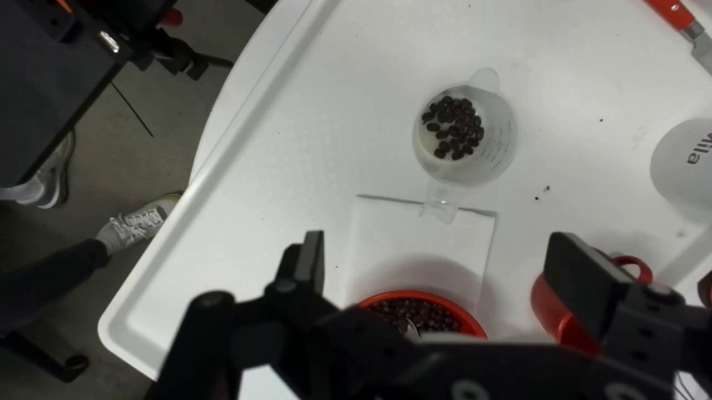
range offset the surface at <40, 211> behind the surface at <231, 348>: 122 centimetres
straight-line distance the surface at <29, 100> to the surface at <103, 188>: 102 centimetres
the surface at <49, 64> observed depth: 37 centimetres
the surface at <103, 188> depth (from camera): 128 centimetres
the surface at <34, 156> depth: 39 centimetres
